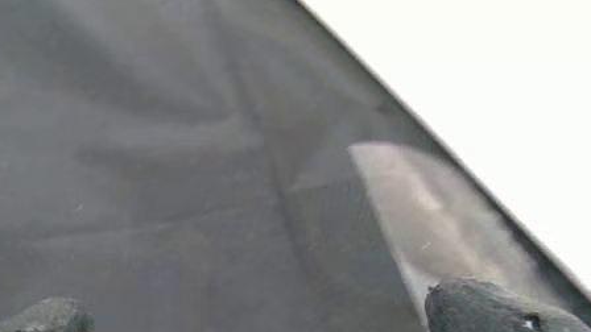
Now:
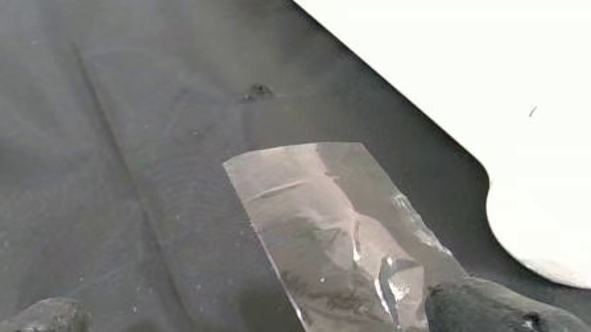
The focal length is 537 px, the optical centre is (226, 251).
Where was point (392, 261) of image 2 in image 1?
hidden
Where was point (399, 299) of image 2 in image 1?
out of view
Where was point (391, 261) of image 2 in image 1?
hidden
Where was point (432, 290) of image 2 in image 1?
on the gripper
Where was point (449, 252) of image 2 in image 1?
out of view
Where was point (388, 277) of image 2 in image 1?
out of view
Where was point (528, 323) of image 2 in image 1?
on the gripper
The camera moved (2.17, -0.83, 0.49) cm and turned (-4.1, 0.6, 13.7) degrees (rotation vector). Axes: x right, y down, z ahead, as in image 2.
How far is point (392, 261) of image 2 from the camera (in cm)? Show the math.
Match in image 1: hidden, so can't triangulate
Depth ≈ 15.2 cm
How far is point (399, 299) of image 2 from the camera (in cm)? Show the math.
Match in image 1: out of view, so can't triangulate
Depth ≈ 13.9 cm
